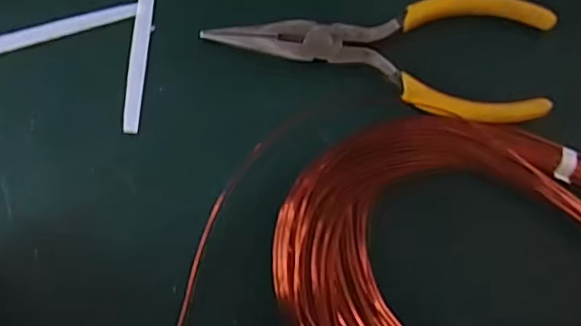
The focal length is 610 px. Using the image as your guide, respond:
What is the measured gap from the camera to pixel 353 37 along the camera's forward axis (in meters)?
0.216

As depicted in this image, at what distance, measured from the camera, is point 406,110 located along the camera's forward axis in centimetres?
21.8

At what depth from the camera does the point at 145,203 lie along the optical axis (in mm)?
213

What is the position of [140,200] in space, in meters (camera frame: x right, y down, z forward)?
(-0.053, 0.013, 0.213)

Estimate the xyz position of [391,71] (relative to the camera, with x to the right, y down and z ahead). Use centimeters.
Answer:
(3.6, -3.2, 21.6)

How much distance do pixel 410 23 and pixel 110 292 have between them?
142mm

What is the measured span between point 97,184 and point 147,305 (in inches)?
1.81

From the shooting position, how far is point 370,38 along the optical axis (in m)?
0.217

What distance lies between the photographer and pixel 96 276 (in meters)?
0.210

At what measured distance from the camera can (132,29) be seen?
0.726ft

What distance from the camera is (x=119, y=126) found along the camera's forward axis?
21.6 cm

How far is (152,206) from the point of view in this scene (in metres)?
0.213

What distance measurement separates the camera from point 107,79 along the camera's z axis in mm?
218

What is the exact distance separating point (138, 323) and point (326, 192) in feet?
0.258

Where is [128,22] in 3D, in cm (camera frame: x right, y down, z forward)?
(-5.9, -5.1, 22.1)

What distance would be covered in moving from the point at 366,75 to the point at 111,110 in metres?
0.092

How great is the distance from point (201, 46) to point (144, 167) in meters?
0.048
